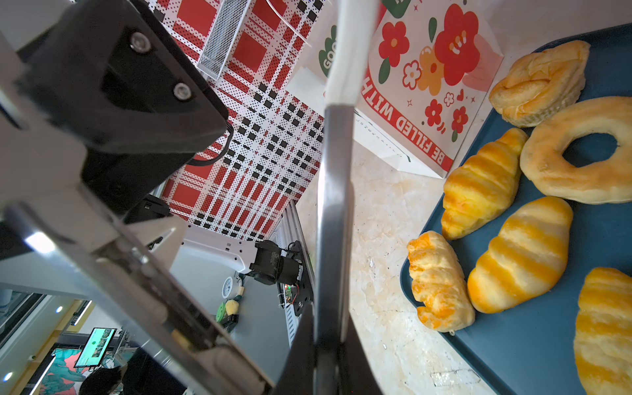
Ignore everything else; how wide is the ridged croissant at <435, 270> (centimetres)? Approximately 6.2cm
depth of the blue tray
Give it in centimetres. Approximately 22.4cm
